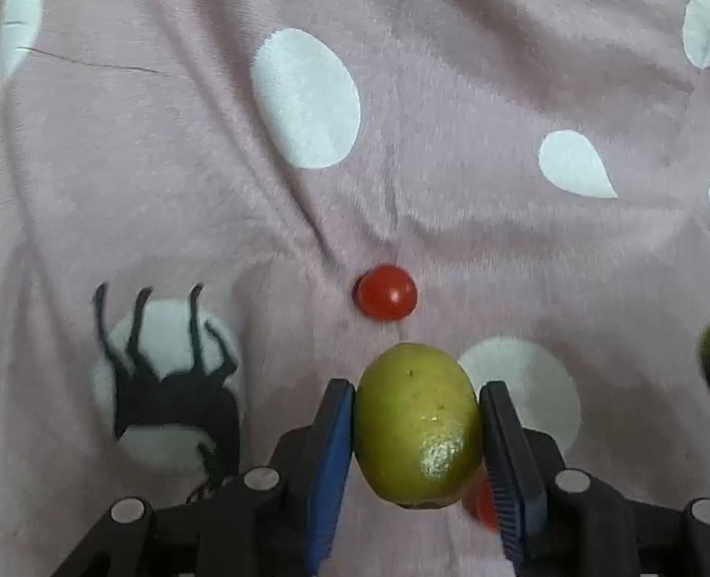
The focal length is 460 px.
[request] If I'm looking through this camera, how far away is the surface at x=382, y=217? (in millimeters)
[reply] The surface at x=382, y=217 sits about 231 mm away.
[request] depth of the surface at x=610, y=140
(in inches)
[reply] About 11.7 in from the camera.
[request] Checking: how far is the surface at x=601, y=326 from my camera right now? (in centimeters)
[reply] I'd say 23.3 cm.
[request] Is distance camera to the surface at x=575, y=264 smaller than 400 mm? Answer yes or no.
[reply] yes
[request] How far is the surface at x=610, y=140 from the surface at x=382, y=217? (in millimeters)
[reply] I get 208 mm.
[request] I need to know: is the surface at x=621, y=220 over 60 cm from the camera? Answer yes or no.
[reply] no
